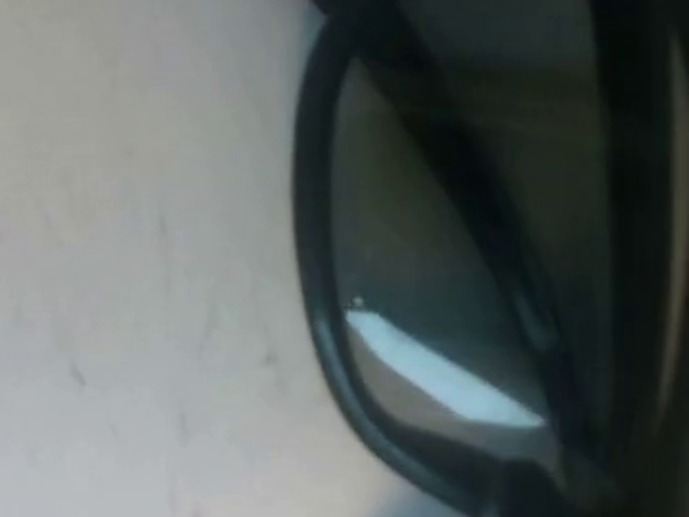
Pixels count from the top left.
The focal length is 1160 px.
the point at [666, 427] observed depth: 143 millimetres
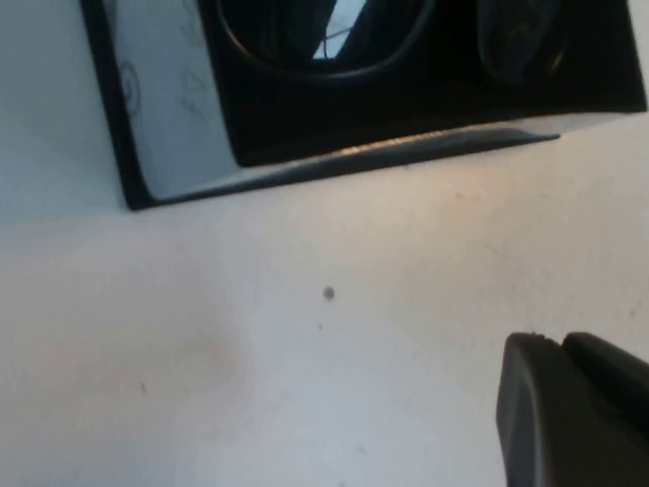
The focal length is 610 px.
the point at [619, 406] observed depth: 87 millimetres
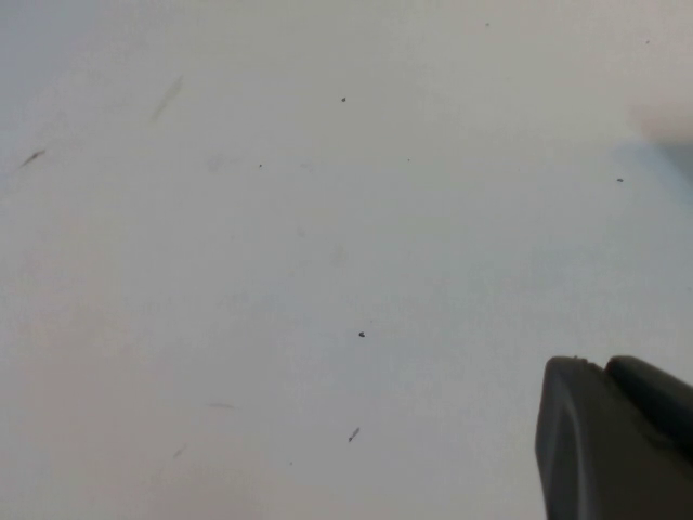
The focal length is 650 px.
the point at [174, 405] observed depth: 253 millimetres
